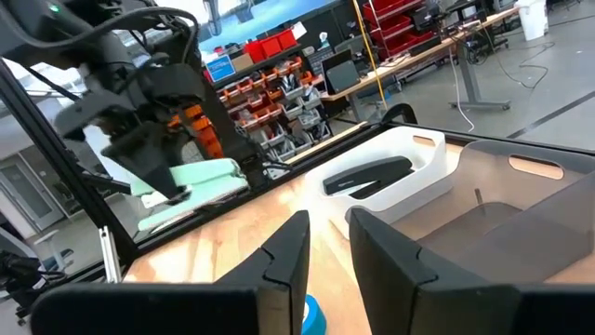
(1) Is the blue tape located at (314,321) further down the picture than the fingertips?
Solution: Yes.
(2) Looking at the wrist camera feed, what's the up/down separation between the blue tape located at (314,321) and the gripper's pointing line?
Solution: 19.1 centimeters down.
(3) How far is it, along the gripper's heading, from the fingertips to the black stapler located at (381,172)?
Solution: About 36.7 centimeters.
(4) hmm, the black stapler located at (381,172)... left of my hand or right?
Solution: Right.
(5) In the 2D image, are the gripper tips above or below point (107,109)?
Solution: Below.
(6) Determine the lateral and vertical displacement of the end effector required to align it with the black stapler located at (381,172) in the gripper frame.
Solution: 12.4 centimeters right; 12.3 centimeters down.
